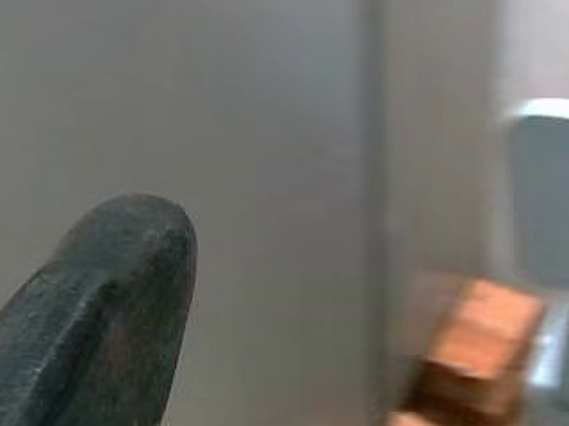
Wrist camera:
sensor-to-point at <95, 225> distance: 8.7 cm.
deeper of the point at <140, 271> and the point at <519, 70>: The point at <519, 70>.
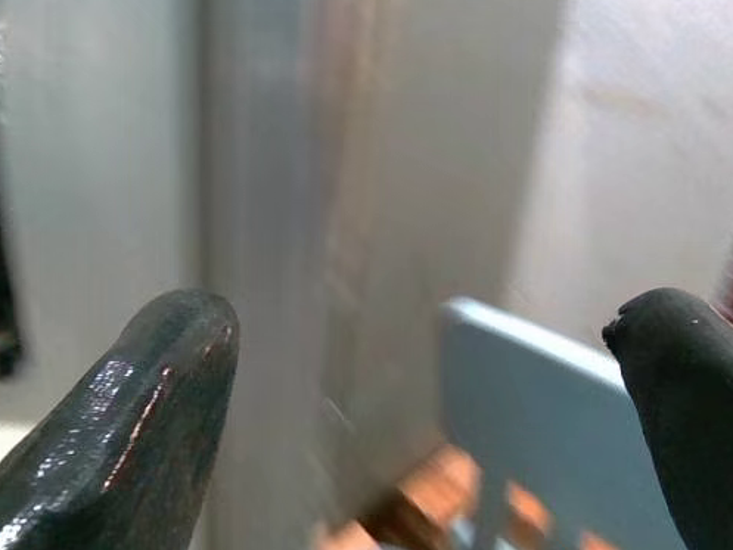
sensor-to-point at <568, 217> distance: 91.2 cm.
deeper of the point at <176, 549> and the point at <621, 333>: The point at <621, 333>.
